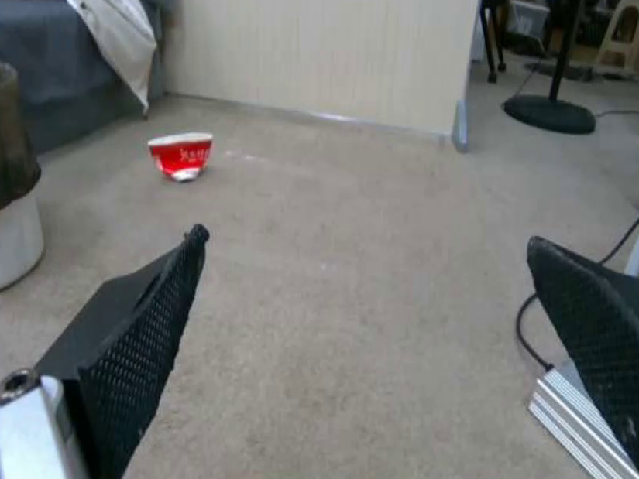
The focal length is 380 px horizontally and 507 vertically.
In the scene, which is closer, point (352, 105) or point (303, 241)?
point (303, 241)

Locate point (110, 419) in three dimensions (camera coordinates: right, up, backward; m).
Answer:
(-0.042, -0.027, -0.078)

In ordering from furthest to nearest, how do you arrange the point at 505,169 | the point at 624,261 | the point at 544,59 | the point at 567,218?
the point at 544,59
the point at 505,169
the point at 567,218
the point at 624,261

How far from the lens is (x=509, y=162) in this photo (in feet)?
4.19

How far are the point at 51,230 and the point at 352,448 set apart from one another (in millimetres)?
735

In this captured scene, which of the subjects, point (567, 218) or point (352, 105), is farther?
point (352, 105)

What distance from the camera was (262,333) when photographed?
0.62 m

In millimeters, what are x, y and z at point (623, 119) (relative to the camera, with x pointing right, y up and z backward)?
(1543, 459, -1844)

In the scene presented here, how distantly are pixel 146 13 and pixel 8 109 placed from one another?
89.8cm

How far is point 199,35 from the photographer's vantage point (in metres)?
1.53

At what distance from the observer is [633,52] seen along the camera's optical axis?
3021 mm

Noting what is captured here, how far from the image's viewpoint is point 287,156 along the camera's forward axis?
119.9 cm

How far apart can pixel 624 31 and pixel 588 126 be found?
2225mm

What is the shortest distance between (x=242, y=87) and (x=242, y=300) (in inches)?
41.38

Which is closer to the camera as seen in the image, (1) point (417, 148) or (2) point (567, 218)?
(2) point (567, 218)

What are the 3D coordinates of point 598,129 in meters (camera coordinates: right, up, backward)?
(1.289, 0.382, -1.684)

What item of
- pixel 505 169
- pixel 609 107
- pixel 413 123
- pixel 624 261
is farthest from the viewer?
pixel 609 107

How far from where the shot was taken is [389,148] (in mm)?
1313

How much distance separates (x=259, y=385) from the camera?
21.29 inches

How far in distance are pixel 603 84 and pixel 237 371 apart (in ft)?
9.92

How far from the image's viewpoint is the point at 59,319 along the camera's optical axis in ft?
2.07

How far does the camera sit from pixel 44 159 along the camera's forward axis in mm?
1093

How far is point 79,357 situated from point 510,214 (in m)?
1.07
